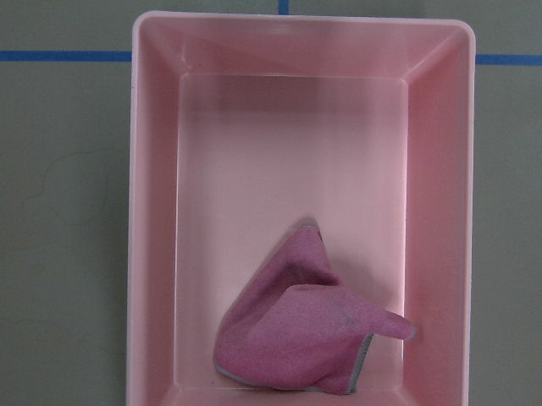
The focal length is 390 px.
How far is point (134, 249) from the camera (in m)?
0.279
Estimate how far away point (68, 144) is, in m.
0.378
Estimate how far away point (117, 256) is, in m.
0.379
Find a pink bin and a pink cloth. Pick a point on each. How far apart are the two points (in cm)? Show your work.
Pink bin: pixel (273, 122), depth ≈ 37.9 cm
Pink cloth: pixel (298, 330), depth ≈ 32.5 cm
Gap in the image plane ≈ 18.5 cm
Depth gap = 37.9 - 32.5 = 5.4 cm
Distance = √(gap in the image plane² + depth gap²) = √(18.5² + 5.4²) = 19.3 cm
